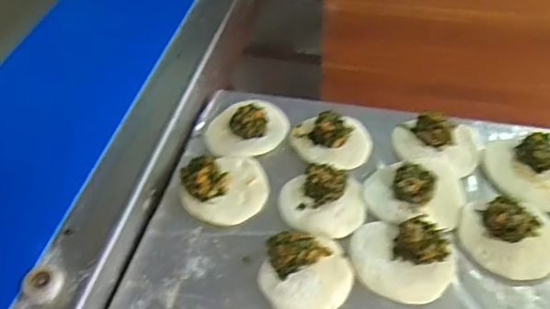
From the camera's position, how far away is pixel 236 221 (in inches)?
21.37

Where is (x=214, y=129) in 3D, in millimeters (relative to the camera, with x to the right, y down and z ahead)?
(-75, -31, 635)

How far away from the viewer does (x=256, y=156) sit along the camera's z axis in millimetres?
599

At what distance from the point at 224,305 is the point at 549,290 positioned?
0.985 feet

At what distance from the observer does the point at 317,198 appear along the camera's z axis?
546 millimetres

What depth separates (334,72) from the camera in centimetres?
119.3

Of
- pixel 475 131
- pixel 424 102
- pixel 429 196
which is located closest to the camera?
pixel 429 196

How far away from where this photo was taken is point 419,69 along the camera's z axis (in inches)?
46.91

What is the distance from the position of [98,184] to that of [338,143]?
0.882 ft

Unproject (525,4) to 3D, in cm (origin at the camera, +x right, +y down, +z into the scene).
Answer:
(51.3, -30.8, 105.0)

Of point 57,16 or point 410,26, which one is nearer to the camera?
point 57,16

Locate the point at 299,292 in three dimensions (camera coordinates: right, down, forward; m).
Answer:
(0.023, 0.129, 0.477)

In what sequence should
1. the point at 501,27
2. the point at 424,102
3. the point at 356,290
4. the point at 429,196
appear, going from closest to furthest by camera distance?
the point at 356,290, the point at 429,196, the point at 501,27, the point at 424,102

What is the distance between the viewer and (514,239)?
0.497m

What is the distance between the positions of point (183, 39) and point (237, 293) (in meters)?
0.392

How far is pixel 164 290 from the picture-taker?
19.45 inches

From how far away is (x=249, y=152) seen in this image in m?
0.603

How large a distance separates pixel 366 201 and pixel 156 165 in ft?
0.760

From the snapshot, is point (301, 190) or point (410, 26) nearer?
point (301, 190)

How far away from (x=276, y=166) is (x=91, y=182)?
0.202 m

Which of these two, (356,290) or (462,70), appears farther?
(462,70)

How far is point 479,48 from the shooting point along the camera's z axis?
114.3 centimetres

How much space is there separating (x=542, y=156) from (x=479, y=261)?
0.488 ft
